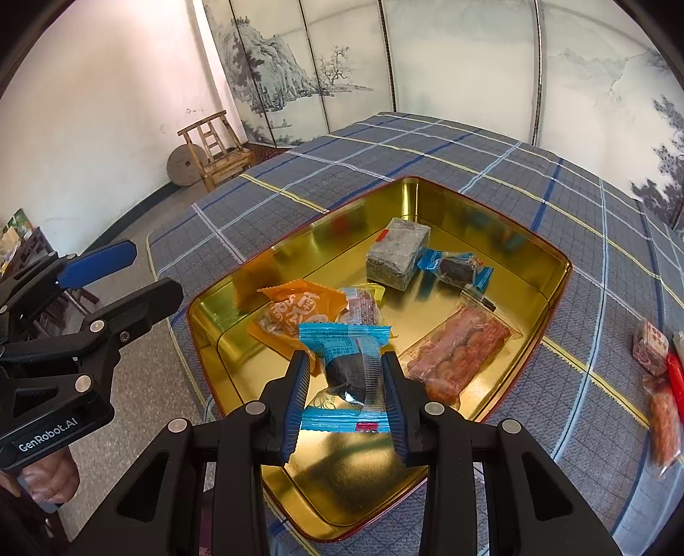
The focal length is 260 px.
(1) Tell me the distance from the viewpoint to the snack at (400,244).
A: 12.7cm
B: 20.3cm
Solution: B: 20.3cm
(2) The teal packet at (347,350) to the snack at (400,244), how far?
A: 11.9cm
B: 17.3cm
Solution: A: 11.9cm
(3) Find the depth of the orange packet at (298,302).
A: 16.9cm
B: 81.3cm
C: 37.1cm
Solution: A: 16.9cm
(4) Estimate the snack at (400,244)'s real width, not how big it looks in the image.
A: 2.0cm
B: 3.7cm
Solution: B: 3.7cm
